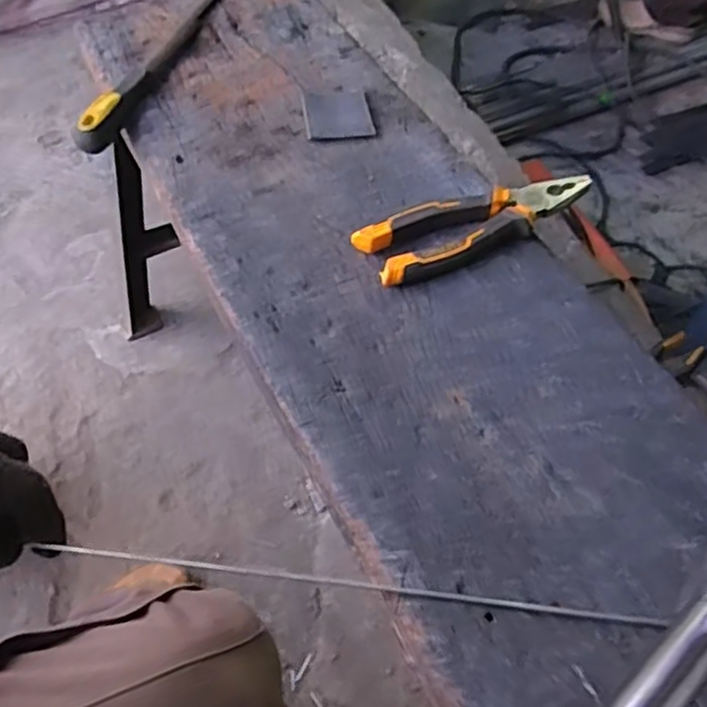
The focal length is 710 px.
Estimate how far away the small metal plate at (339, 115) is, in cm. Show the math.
Edges: (303, 115), (371, 115)
Actual size across the view ≈ 6.1 cm
Size in pixels = 371 - 303 = 68 px
Depth = focal length · actual size / size in pixels = 710 · 6.1 / 68 = 63.7 cm
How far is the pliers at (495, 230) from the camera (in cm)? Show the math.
Edges: (360, 252), (588, 176)
Actual size across the view ≈ 18.7 cm
Size in pixels = √((588 - 360)² + (252 - 176)²) = 240 px
Depth = focal length · actual size / size in pixels = 710 · 18.7 / 240 = 55.3 cm
